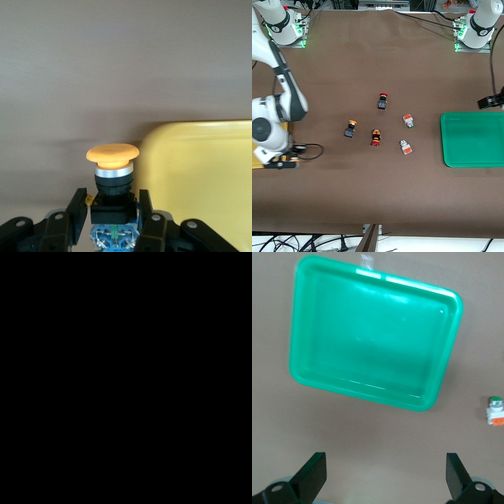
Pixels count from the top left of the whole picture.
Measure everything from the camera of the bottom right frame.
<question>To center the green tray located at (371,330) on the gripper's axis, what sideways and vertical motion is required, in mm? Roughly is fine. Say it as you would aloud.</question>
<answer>left: fifty millimetres, then up: one hundred forty-five millimetres</answer>
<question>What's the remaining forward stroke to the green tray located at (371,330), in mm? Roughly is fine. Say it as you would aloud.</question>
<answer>two hundred ninety millimetres</answer>
